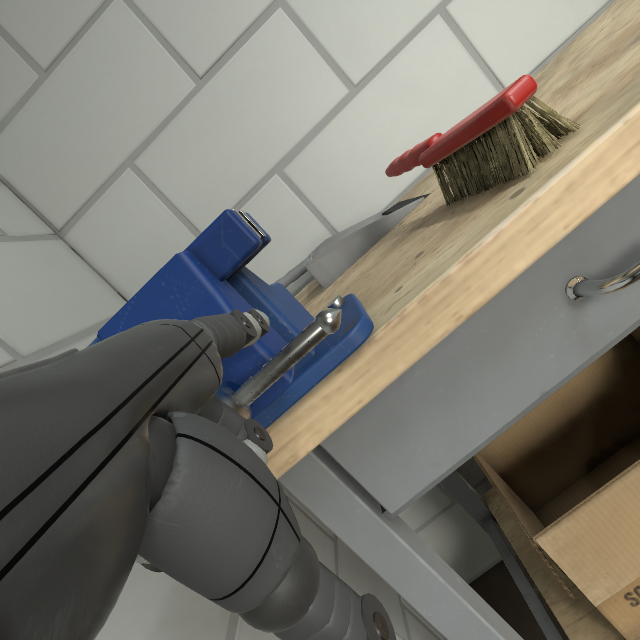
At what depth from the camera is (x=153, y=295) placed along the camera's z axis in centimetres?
23.8

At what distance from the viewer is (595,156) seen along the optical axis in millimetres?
272

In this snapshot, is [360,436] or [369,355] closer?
[369,355]

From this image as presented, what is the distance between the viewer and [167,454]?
0.07 m

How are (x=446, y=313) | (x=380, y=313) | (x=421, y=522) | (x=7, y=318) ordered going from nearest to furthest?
(x=446, y=313) < (x=380, y=313) < (x=7, y=318) < (x=421, y=522)

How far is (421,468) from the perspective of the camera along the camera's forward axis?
0.38 m

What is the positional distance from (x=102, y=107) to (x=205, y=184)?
0.25 metres

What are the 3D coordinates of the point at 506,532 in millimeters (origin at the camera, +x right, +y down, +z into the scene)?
(394, 449, 884)

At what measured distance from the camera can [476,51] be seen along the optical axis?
0.85 metres

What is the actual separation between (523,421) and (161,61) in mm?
1022

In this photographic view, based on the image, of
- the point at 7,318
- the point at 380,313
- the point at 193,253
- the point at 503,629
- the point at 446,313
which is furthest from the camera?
the point at 7,318

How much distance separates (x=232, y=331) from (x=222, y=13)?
0.94 metres

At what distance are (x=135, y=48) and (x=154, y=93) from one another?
0.09m

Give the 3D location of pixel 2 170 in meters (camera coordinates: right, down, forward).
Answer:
(-0.677, -0.319, 0.893)

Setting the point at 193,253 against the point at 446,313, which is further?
the point at 446,313

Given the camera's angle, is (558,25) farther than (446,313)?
Yes

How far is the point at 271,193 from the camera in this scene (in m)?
0.91

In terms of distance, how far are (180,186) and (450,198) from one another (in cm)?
65.3

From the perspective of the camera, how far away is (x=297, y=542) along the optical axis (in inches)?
3.30

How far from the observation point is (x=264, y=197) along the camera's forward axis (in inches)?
35.85

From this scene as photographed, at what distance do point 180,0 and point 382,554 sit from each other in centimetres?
101.2

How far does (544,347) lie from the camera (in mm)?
359

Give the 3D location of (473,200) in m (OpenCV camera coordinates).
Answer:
(0.144, -0.112, 0.392)
